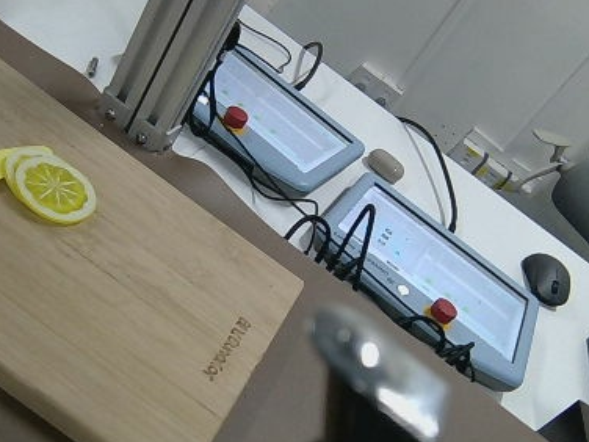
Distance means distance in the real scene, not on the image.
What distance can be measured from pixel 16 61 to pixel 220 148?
31.1 cm

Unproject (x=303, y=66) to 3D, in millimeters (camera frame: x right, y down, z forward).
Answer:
(14, -256, 1226)

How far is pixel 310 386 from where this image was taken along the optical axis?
529 mm

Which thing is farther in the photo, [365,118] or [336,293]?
[365,118]

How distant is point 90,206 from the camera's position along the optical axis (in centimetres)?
50.7

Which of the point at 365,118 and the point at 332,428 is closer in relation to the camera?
the point at 332,428

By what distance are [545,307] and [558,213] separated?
1.314 metres

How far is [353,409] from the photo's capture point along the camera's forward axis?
179mm

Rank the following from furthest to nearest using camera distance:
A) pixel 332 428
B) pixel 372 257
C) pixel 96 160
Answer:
pixel 372 257 → pixel 96 160 → pixel 332 428

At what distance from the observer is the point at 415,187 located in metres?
1.128

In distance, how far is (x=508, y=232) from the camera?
1183mm

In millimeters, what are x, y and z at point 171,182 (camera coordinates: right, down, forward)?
(-103, -32, 606)

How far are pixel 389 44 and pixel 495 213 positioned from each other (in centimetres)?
138.5

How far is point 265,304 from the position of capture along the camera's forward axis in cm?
54.2

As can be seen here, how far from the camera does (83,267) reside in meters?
0.471

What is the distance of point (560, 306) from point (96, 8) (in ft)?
2.593

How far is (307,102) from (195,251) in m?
0.555

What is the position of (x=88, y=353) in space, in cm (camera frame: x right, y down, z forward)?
(-12.3, 7.9, 42.3)

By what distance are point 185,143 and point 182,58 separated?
28.6cm

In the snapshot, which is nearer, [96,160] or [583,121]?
[96,160]

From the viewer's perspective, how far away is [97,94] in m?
0.643

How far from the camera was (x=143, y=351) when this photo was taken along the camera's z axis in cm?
44.6

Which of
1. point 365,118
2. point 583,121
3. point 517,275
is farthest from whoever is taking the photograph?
point 583,121
